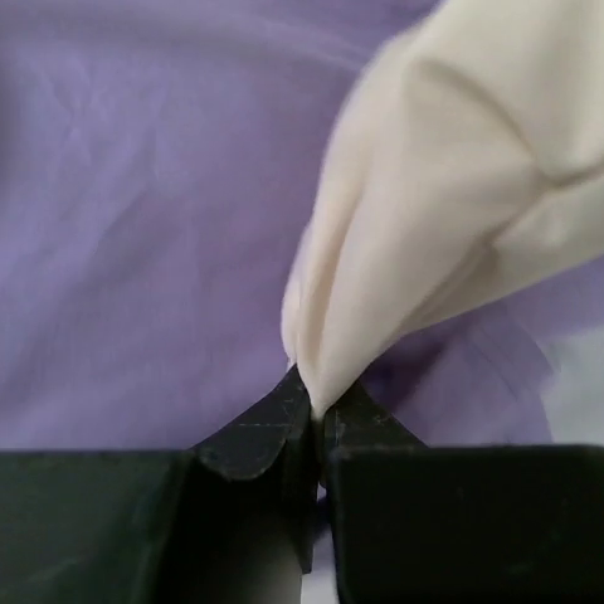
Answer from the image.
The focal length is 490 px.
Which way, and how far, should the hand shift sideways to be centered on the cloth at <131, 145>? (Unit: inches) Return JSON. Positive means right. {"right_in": -3.1}
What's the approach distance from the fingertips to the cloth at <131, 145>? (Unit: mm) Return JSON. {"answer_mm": 93}
